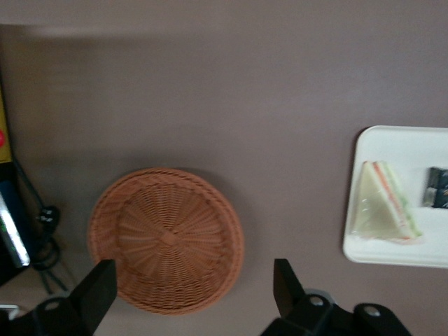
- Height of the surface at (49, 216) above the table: 0.7 inches.
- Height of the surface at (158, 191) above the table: 0.6 inches.
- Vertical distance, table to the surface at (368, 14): 0.0 inches.
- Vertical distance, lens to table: 20.3 inches.
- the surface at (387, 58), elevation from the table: 0.0 inches.
